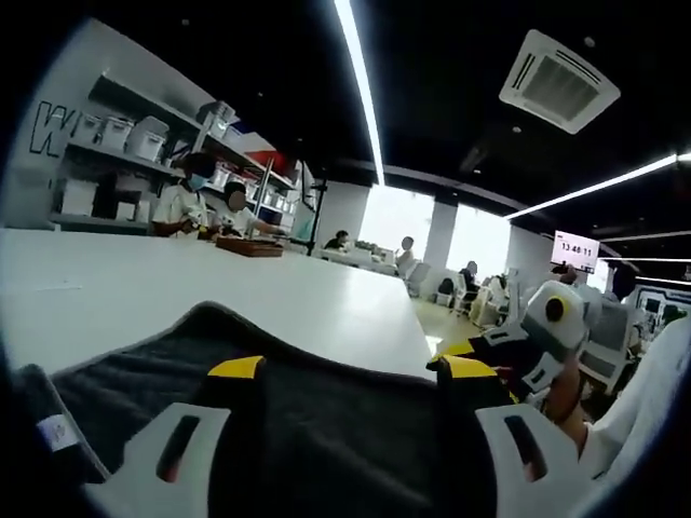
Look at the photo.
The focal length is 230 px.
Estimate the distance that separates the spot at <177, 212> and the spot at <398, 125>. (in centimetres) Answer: 325.9 cm
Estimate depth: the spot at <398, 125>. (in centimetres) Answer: 310.4 cm
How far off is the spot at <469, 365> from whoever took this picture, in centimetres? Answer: 8.4 cm
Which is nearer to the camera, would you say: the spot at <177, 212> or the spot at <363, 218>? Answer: the spot at <177, 212>
